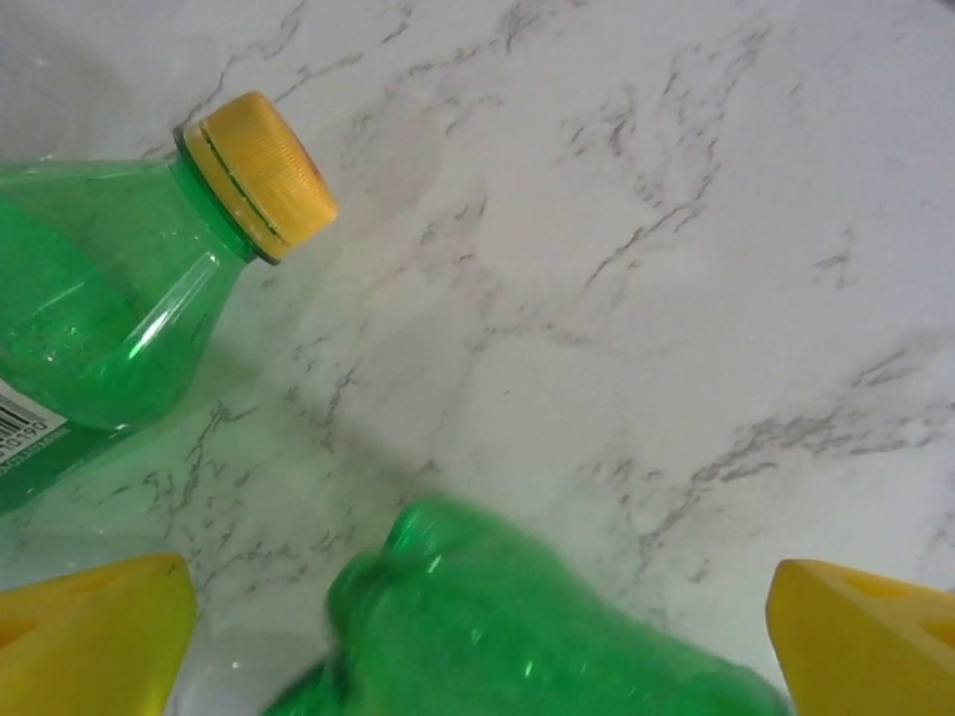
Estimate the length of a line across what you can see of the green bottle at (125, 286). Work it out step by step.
True span ≈ 5.0 cm
Edge pixels: (50, 162), (187, 387)
Apparent span = √((187 - 50)² + (387 - 162)²) = 263 px
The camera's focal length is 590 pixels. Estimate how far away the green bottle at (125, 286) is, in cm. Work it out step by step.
Depth = focal length × true span / apparent span = 590 × 5.0 / 263 = 11.2 cm
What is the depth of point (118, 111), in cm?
16.6
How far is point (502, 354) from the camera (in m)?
0.143
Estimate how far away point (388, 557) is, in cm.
12.7
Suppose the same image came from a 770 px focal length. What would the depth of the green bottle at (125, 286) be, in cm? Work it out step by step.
Depth = focal length × true span / apparent span = 770 × 5.0 / 263 = 14.6 cm
